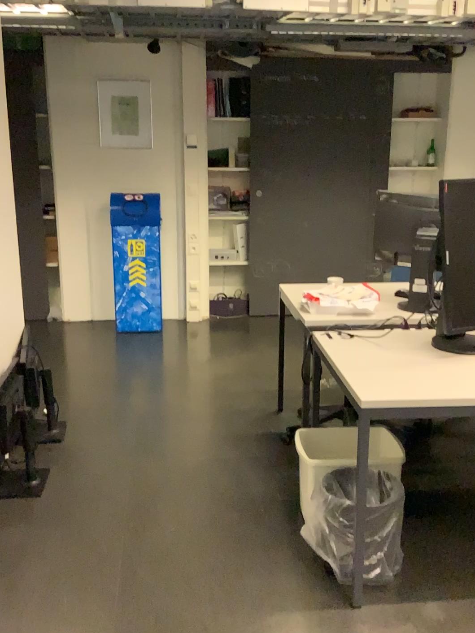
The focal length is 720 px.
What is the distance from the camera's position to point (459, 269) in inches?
101

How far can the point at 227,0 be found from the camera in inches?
152

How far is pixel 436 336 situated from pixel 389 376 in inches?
17.6

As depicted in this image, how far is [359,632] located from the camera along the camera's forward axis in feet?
7.35

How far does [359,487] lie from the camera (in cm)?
258

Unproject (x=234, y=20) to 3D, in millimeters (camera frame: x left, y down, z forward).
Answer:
(16, -1716, 4140)

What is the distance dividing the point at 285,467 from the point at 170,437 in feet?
2.21

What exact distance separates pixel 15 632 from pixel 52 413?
1394 mm

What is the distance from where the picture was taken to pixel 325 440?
9.56 feet

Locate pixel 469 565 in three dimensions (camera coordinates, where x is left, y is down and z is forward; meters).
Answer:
(-0.85, 0.91, 2.61)

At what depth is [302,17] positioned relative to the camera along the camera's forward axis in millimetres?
4005

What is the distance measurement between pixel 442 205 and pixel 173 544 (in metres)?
1.62

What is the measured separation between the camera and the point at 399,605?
7.78 ft

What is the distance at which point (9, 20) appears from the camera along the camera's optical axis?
3581 mm

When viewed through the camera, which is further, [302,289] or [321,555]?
[302,289]

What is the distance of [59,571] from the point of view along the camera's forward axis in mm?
2573

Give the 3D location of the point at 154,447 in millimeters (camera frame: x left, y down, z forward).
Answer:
(421, 660, 3619)

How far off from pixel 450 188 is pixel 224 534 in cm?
157

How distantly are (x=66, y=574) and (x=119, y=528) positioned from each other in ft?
1.14
